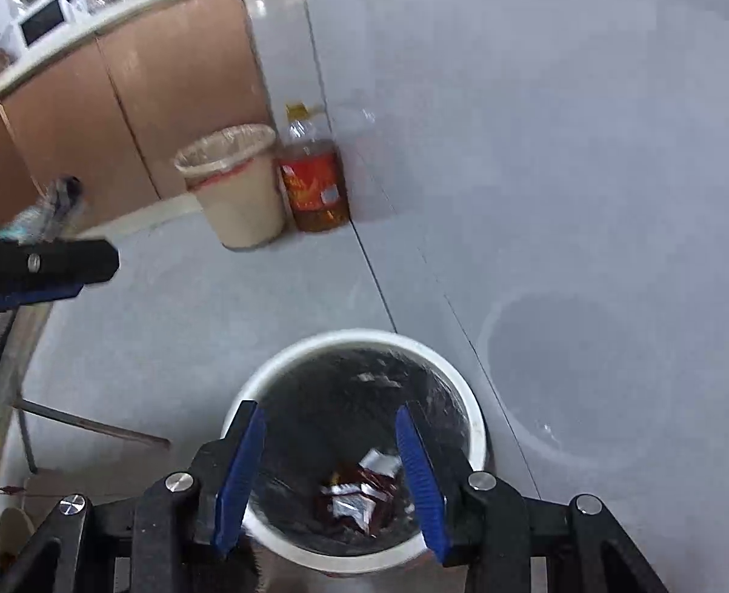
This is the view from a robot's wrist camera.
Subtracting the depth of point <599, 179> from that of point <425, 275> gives 32.3cm.
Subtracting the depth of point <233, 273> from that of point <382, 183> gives -38.9cm.
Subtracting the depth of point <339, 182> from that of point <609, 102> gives -83.8cm.
